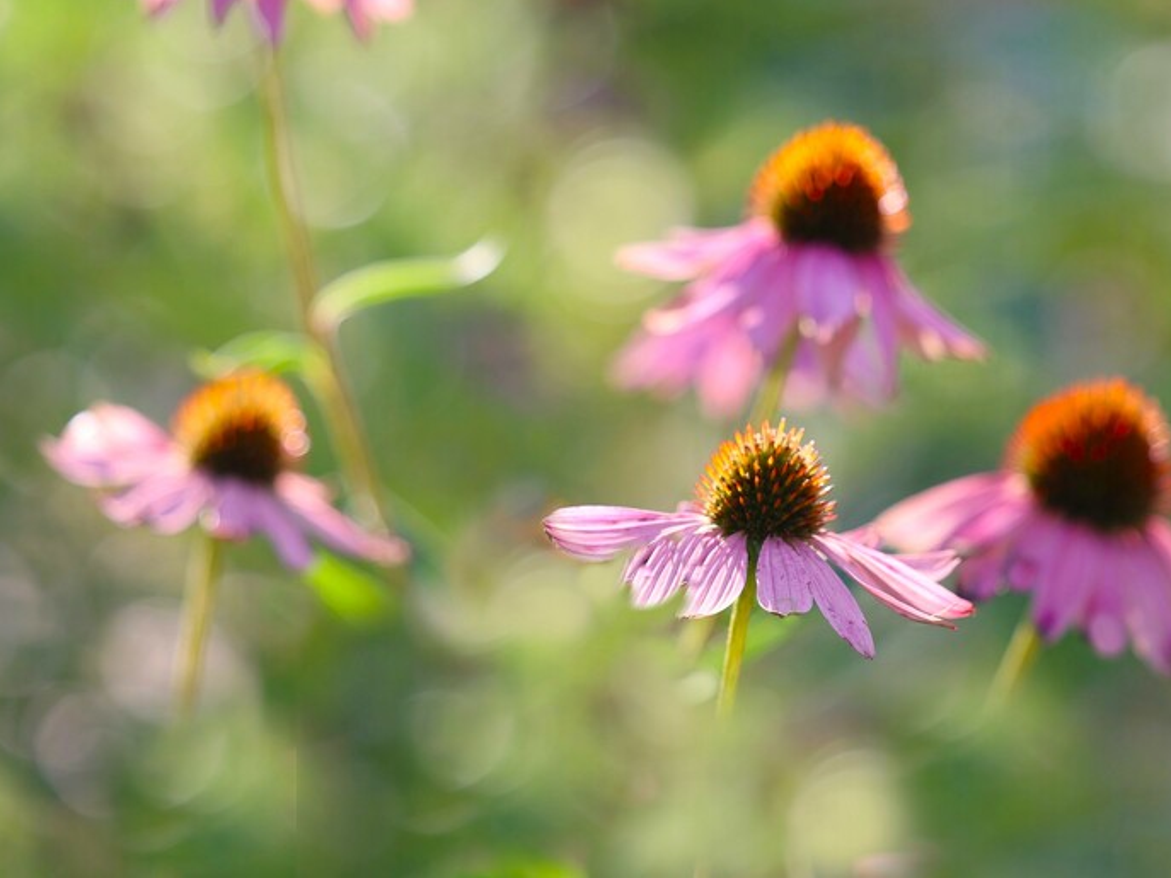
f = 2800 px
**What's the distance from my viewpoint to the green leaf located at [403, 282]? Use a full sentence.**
From where the picture was taken, the green leaf located at [403, 282] is about 61.4 centimeters away.

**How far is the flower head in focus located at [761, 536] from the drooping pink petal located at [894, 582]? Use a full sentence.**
The 3D distance between the flower head in focus located at [761, 536] and the drooping pink petal located at [894, 582] comes to 2.9 centimeters.

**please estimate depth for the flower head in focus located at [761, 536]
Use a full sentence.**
The camera's distance to the flower head in focus located at [761, 536] comes out to 51.3 centimeters.

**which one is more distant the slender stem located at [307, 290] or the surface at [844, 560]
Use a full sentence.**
Of the slender stem located at [307, 290] and the surface at [844, 560], the camera is farther from the slender stem located at [307, 290].

